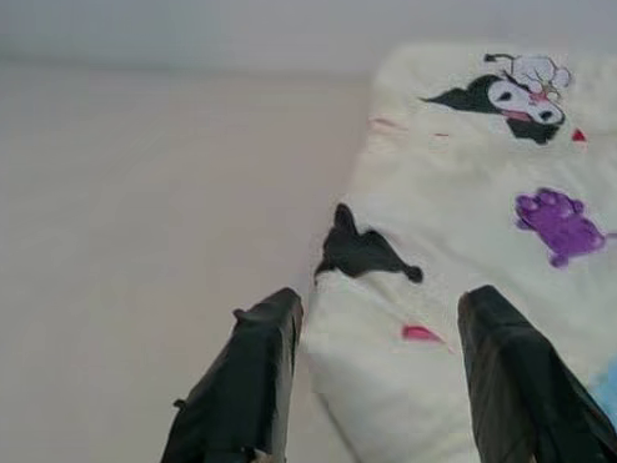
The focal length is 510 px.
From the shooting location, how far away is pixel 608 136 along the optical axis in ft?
2.213

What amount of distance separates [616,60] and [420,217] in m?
0.508

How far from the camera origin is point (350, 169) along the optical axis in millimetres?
740

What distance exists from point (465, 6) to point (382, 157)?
38.7 cm

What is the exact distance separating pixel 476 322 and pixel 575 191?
1.880 ft

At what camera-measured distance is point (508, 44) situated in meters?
0.844

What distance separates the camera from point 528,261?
1.659ft

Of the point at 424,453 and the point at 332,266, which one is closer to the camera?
the point at 424,453

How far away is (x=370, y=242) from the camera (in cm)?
53.0

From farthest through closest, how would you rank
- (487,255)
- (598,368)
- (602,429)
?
1. (487,255)
2. (598,368)
3. (602,429)

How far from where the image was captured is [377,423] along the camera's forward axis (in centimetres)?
35.7

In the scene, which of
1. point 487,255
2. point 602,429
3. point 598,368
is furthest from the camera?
point 487,255

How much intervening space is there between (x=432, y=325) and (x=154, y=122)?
659 millimetres

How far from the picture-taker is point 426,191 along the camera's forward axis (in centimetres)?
58.4

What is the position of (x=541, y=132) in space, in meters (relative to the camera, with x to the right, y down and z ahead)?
(0.319, -0.135, 0.682)

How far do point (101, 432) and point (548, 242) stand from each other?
47.4cm

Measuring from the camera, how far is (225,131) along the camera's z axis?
0.862 meters

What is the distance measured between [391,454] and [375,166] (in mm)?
382

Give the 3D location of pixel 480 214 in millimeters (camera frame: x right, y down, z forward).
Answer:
(192, -19, 558)

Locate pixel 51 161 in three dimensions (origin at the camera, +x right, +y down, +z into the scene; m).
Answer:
(-0.423, -0.115, 0.855)

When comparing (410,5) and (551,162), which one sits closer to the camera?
(551,162)

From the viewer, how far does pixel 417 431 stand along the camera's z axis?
339 millimetres

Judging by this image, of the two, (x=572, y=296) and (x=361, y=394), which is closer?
(x=361, y=394)
